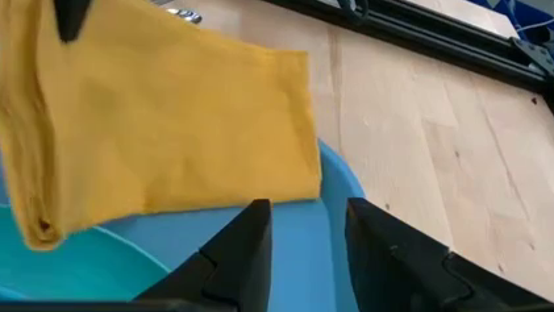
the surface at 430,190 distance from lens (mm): 358
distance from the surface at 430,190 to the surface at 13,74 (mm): 312
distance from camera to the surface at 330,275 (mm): 274
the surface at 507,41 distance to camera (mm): 550
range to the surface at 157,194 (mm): 256
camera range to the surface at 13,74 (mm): 151
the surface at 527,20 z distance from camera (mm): 2526
